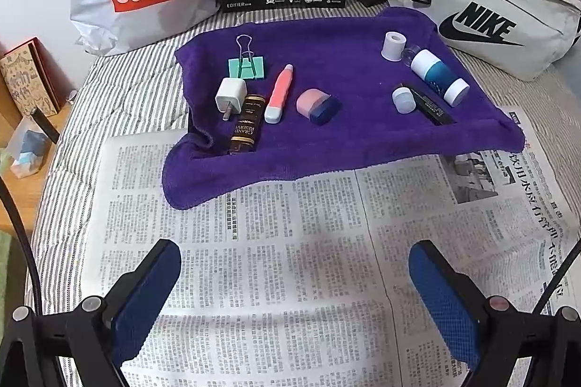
If I tell you to grab whichever is farther right in the image, which do you take, the green binder clip or the blue-and-white bottle at (438, 75)?

the blue-and-white bottle

In a horizontally flipped copy of this image, which side of the blue-and-white bottle at (438, 75) would the pink-and-blue eraser be on, left or right?

right

Would the small white cap at (403, 99) be cut away before the middle if you cropped the photo bit by bit from its left side?

no

To centre the white tape roll in the shot, which way should the camera pan, right or left?

right

